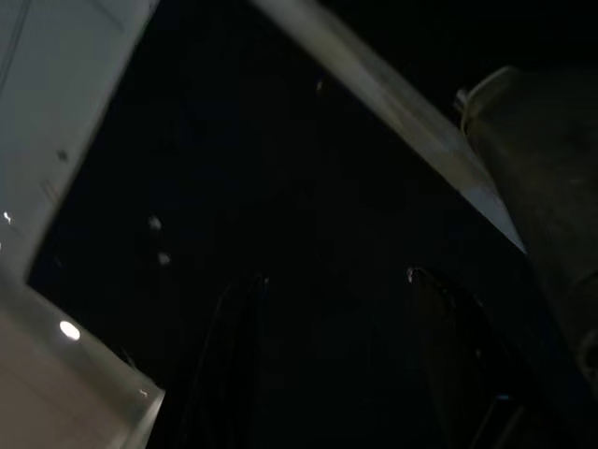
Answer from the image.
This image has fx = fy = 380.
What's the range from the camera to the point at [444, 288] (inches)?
The depth is 3.5 inches.
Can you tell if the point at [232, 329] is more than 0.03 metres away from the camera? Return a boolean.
True
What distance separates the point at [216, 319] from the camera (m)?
Depth: 0.080 metres.
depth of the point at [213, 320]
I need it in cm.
It's 8.0 centimetres away.
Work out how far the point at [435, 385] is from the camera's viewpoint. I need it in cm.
It's roughly 9.0 centimetres from the lens.
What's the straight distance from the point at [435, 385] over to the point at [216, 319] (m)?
Somewhere around 0.054 metres.
